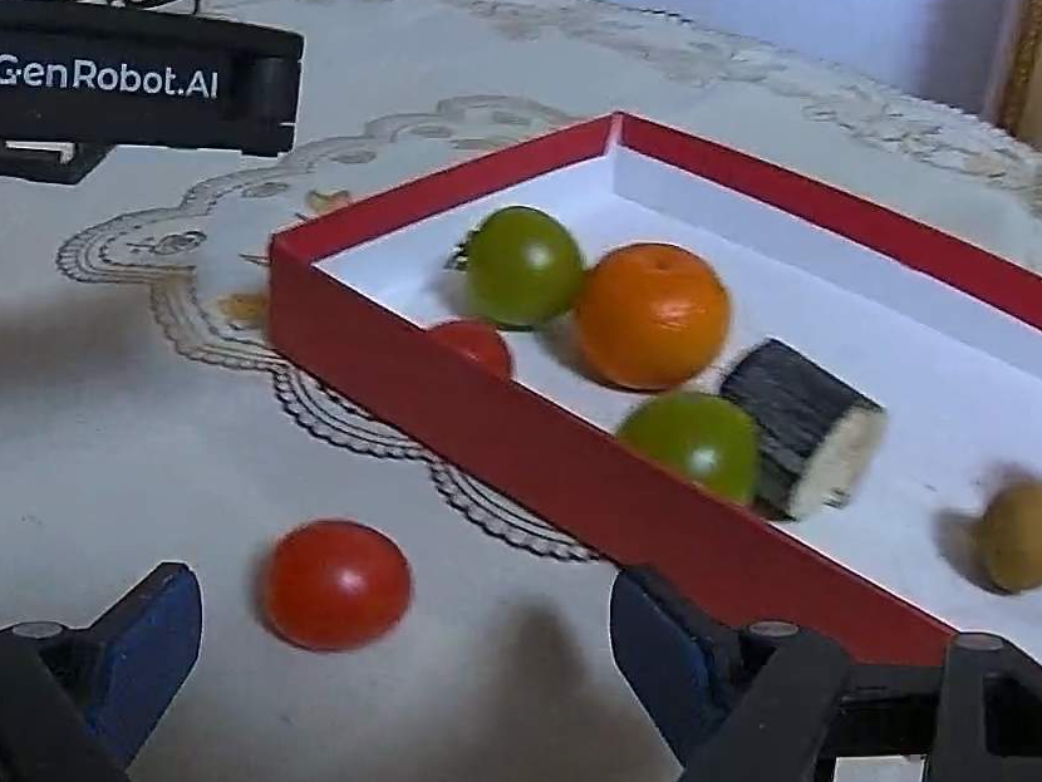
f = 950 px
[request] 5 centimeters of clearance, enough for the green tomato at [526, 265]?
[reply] yes
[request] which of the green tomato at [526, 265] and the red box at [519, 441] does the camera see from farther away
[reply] Comparing the red box at [519, 441] and the green tomato at [526, 265], the more distant object is the green tomato.
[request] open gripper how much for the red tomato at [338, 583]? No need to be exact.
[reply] The physical width of the red tomato at [338, 583] comes out to 3 centimeters.
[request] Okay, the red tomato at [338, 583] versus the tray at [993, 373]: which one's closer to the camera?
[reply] Between the red tomato at [338, 583] and the tray at [993, 373], the one that comes first in depth is the red tomato.
